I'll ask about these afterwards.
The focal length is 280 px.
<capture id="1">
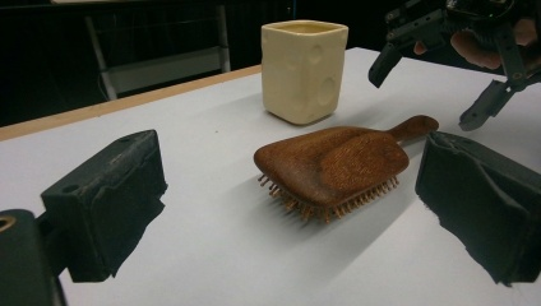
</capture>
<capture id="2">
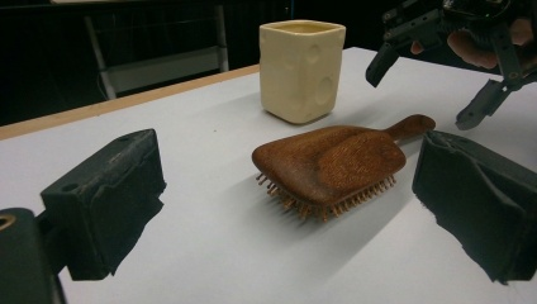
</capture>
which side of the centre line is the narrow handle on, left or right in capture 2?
right
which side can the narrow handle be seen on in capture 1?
right
